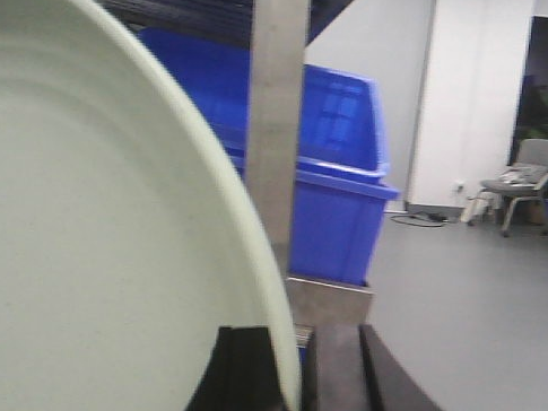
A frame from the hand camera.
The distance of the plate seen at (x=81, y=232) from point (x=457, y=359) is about 103 inches.
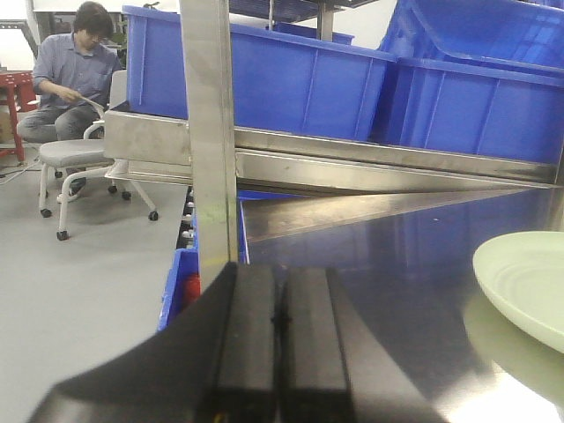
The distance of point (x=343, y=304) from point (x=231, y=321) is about 1 inch.
